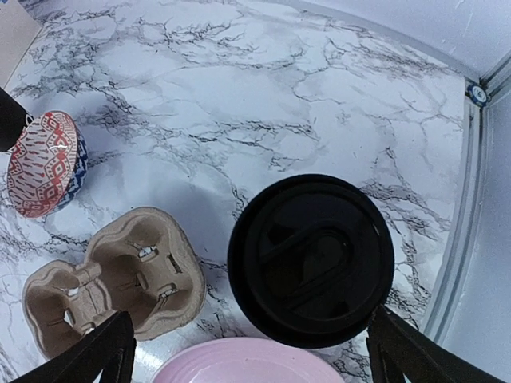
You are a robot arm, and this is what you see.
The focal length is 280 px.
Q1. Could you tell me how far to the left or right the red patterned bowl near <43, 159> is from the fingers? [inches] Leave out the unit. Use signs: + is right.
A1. -9.9

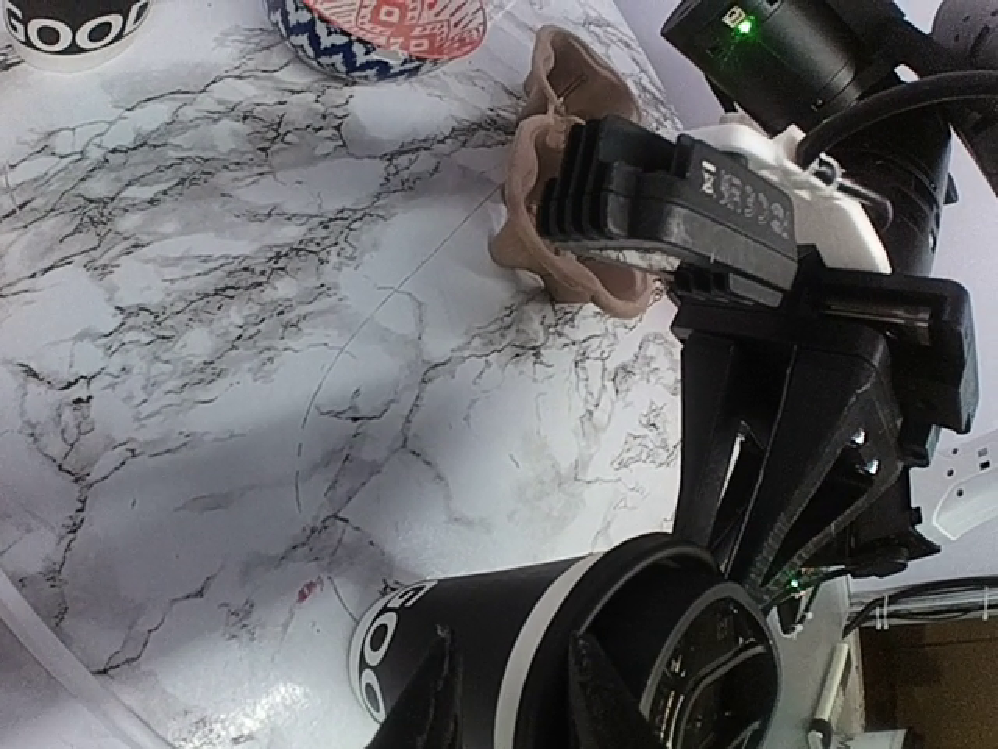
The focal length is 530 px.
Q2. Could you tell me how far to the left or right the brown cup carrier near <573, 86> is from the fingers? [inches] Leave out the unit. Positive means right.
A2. 1.7

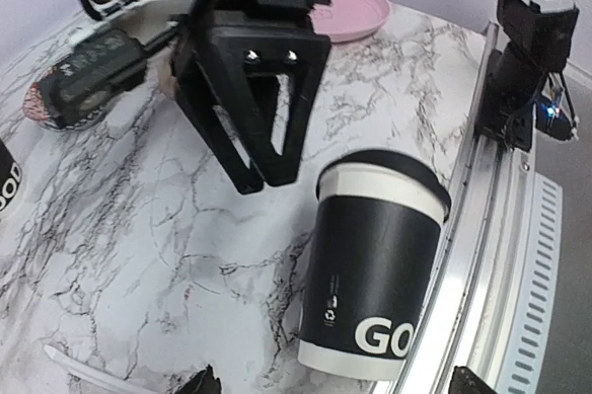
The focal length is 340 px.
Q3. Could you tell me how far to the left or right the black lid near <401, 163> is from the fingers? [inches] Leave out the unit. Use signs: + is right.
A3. 1.5

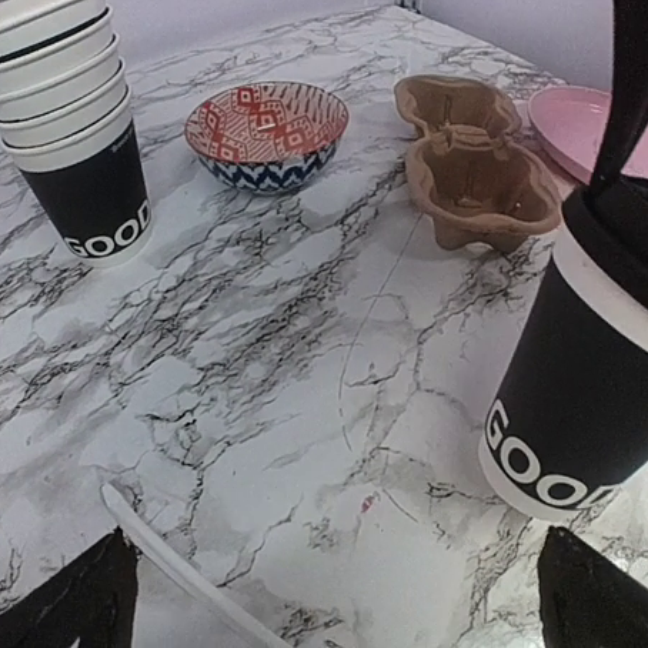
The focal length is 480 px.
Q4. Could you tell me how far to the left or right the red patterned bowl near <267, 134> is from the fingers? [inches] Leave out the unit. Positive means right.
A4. -2.2

